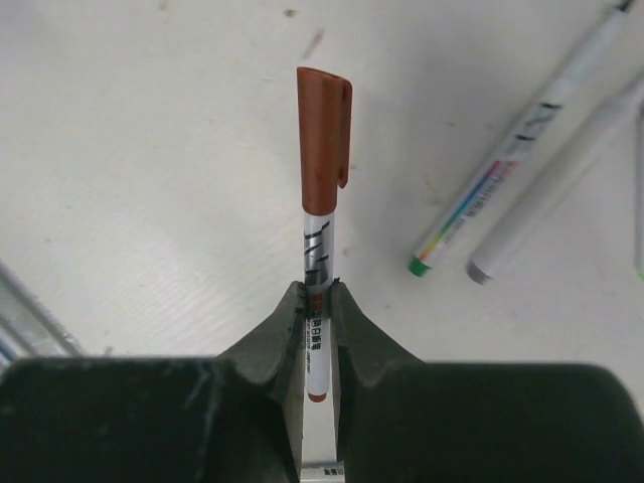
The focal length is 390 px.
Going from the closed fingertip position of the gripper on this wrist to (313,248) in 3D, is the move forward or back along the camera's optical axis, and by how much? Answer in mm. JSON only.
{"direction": "back", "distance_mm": 21}

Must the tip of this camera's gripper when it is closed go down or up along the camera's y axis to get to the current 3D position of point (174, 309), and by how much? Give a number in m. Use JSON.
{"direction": "down", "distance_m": 0.021}

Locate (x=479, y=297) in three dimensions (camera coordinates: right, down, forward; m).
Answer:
(0.077, 0.026, 0.194)

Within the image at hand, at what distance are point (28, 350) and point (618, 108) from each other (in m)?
0.364

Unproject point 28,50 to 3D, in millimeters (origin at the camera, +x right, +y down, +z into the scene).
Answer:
(-151, -99, 198)

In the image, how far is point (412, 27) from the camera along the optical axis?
16.3 cm

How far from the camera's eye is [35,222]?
23.1cm

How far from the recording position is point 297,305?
11.6 centimetres

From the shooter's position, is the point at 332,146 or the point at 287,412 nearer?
the point at 287,412

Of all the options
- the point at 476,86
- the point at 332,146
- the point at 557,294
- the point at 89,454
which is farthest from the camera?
the point at 557,294

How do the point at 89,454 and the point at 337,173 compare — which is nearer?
the point at 89,454

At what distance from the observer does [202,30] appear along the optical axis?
18.0 centimetres

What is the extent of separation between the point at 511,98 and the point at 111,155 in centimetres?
19.9

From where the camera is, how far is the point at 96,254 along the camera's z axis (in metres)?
0.230

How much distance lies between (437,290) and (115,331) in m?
0.198

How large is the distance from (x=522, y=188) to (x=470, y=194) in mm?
24

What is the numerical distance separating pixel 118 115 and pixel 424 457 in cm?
21.9

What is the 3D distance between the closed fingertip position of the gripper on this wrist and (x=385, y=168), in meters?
0.070

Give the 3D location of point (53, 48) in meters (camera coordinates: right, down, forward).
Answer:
(-0.136, -0.099, 0.196)

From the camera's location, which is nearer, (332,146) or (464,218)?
(332,146)

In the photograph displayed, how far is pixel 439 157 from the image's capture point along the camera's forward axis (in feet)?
0.582

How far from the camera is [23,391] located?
3.3 cm

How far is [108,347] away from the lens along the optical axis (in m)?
0.250

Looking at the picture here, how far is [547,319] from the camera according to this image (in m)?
0.191

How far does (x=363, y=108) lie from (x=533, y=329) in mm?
137

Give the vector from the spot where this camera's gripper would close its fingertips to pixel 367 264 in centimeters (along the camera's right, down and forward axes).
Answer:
(2.4, -0.8, 5.0)

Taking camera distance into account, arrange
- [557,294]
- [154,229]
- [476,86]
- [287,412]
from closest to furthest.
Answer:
[287,412] < [476,86] < [557,294] < [154,229]
